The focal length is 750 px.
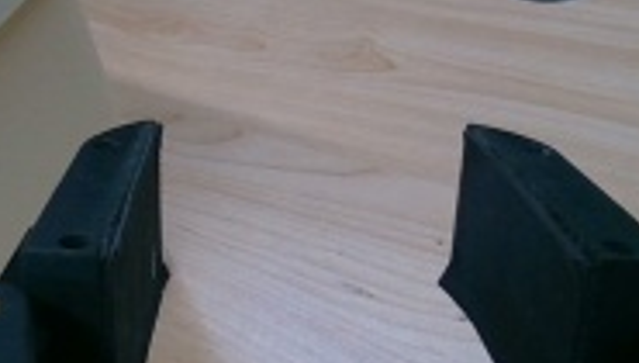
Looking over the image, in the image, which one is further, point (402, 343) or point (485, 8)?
point (485, 8)

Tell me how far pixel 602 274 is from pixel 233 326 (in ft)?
0.670

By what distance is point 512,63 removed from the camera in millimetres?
337

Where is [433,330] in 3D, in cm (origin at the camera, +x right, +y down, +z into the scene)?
(3.6, 4.8, 25.4)

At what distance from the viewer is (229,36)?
0.380 metres

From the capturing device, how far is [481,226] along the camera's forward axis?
9.5 cm

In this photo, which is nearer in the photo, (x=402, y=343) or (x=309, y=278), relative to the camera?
(x=402, y=343)

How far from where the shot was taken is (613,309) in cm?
7.4

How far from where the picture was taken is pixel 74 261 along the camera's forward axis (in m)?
0.069

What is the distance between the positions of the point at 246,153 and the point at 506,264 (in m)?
0.239

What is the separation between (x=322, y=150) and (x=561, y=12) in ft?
0.441

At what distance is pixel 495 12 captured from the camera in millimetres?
364

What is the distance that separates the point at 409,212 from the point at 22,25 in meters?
0.161

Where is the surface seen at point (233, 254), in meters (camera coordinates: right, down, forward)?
(-0.033, 0.027, 0.286)

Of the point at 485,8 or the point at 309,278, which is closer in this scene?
the point at 309,278

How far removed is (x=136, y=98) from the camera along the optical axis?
1.172 ft

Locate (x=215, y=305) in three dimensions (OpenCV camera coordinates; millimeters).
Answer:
(-38, 45, 271)

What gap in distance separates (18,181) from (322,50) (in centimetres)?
19.5

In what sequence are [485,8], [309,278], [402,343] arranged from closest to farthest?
[402,343] < [309,278] < [485,8]

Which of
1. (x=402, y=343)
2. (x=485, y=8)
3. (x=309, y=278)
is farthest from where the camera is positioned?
(x=485, y=8)

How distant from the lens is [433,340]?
0.252m

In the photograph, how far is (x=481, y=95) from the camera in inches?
12.83

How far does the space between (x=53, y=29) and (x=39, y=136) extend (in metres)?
0.030
